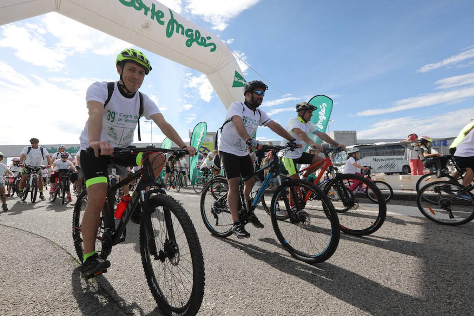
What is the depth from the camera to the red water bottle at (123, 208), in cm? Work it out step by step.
Edge pixels: (128, 194), (116, 218)
Actual size parallel to the image plane ≈ 23.2 cm
Apparent size = √((128 − 116)² + (218 − 194)²) = 27 px
Focal length ≈ 240 px
Depth = focal length × actual size ÷ apparent size = 240 × 23.2 ÷ 27 = 206.2 cm
